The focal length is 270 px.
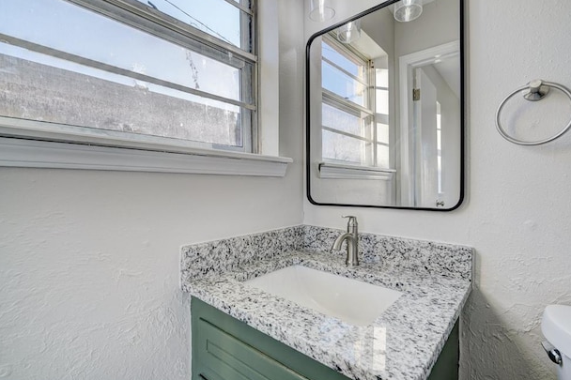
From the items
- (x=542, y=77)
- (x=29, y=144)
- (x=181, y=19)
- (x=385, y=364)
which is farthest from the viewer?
(x=181, y=19)

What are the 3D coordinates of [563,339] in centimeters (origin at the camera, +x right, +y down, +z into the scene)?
(64, 34, 60)

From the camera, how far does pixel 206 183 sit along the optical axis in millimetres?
895

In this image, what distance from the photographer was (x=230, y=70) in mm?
1098

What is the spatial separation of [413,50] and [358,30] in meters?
0.27

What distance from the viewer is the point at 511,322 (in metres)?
0.79

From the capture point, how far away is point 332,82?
3.99 ft

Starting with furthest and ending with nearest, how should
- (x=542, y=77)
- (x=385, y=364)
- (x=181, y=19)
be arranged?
(x=181, y=19) → (x=542, y=77) → (x=385, y=364)

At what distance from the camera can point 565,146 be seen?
0.70 m

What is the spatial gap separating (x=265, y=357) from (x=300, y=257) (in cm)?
50

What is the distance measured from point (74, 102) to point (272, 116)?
657 mm

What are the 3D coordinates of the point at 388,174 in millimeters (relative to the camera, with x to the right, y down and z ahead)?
(404, -59, 1040)

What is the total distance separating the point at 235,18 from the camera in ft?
3.71

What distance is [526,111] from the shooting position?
0.75 meters

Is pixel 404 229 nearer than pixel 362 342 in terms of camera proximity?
No

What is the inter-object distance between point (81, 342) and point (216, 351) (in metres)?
0.33

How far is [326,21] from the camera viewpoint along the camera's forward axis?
47.3 inches

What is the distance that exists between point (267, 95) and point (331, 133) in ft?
1.10

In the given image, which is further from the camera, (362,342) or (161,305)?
(161,305)

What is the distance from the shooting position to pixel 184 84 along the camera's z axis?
95 centimetres

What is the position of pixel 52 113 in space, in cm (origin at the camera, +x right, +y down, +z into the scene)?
(-60, -20, 70)

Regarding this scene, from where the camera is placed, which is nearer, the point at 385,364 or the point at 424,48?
the point at 385,364

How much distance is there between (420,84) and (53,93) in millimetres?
1126
